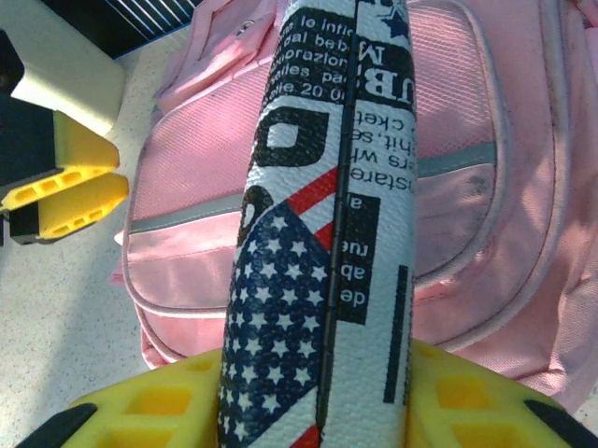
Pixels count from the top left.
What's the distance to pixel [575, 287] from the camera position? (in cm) 14.6 centimeters
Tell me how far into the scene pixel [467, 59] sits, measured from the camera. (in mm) 158 millimeters
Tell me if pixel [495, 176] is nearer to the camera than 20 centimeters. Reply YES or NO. YES
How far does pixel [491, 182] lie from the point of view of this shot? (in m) 0.139 meters
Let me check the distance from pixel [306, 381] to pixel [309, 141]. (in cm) 4.3 centimeters
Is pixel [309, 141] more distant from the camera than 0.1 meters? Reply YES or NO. NO
